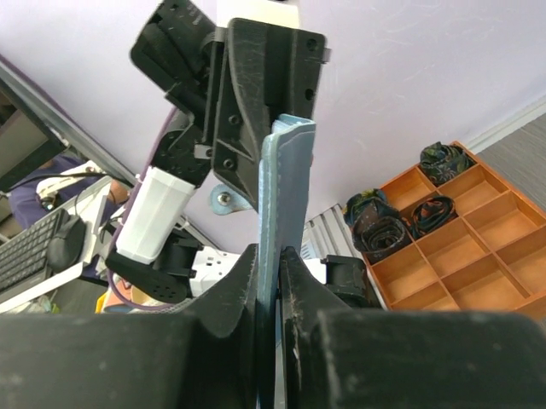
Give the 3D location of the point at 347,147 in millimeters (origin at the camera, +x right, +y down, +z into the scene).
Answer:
(158, -119, 779)

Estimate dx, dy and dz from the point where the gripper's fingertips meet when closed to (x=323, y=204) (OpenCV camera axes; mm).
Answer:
(120, -21, 709)

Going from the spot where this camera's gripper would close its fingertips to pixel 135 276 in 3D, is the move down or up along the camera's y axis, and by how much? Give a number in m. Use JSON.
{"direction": "down", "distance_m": 0.075}

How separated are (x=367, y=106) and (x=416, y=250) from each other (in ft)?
1.00

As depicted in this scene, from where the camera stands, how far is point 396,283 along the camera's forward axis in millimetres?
622

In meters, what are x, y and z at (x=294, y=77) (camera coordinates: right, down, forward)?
(0.014, -0.079, 0.230)

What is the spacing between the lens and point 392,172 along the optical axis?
82.9cm

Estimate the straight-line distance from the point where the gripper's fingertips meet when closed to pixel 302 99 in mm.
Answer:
120

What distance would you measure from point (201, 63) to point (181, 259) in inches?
11.70

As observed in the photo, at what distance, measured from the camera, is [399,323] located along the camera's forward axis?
3.3 centimetres

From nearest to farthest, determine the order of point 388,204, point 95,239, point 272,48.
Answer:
1. point 272,48
2. point 95,239
3. point 388,204

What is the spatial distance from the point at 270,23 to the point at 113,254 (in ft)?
1.16

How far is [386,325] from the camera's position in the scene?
33 millimetres

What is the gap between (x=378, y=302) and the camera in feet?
1.98

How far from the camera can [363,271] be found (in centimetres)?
54.4

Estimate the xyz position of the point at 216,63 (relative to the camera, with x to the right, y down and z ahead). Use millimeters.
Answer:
(-38, -95, 249)

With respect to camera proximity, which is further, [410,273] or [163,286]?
[410,273]

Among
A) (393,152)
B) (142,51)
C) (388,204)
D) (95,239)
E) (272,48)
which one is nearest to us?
(272,48)

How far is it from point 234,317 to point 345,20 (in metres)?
0.67

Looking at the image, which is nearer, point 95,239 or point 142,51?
point 142,51

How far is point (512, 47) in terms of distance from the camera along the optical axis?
69.3 centimetres

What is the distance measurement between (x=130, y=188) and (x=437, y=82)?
629 millimetres

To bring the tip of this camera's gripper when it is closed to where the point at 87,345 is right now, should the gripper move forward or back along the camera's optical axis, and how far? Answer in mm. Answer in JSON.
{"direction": "back", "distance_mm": 117}

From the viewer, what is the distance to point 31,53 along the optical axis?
1.943ft

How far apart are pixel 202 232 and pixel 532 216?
631 millimetres

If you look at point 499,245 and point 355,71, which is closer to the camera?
point 499,245

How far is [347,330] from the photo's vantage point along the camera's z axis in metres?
0.04
